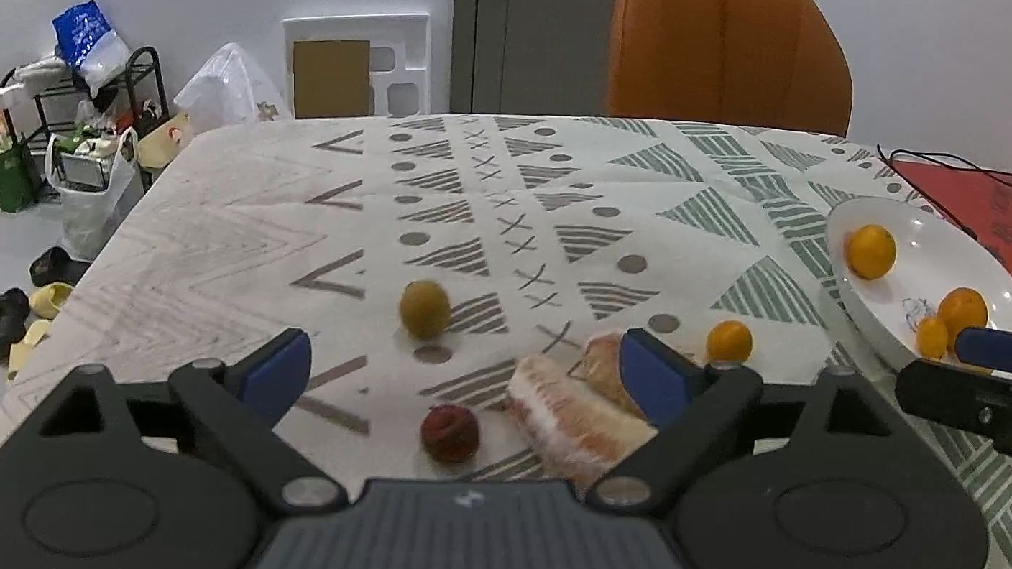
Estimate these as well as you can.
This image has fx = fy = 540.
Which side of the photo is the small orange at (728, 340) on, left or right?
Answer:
Right
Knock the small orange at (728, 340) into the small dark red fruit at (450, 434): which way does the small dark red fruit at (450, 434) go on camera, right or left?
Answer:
Left
